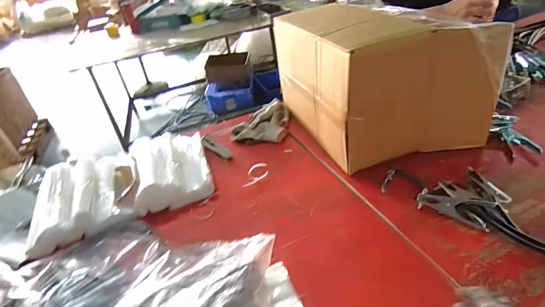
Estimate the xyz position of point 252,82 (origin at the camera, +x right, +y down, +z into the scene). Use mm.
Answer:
(-164, -576, 2668)

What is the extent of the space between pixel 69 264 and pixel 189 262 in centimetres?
25.6

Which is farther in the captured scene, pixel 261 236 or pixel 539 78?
pixel 539 78

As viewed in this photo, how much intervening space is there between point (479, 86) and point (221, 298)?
67.0cm

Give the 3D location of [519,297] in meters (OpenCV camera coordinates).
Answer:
(0.387, 0.226, 0.511)

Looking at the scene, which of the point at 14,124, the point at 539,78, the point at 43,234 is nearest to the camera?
the point at 43,234

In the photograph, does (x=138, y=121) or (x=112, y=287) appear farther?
(x=138, y=121)

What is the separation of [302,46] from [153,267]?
2.000 ft

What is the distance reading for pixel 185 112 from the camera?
8.456 feet

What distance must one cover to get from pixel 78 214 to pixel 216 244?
32.5 centimetres

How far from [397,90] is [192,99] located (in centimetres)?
222.8

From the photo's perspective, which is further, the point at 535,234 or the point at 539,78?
the point at 539,78

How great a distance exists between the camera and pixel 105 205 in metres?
0.812

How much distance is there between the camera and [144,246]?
69.5 cm

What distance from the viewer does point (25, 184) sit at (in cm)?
93.9

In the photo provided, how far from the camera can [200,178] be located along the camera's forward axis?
81.9cm

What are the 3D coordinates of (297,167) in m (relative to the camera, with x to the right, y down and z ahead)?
(0.067, 0.037, 0.857)

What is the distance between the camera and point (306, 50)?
0.808m

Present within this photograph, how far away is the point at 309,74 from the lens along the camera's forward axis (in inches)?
33.06

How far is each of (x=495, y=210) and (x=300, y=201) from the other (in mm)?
390

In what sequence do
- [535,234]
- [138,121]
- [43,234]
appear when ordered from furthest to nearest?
[138,121], [43,234], [535,234]

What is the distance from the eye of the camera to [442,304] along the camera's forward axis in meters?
0.517

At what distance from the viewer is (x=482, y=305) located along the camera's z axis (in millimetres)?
428
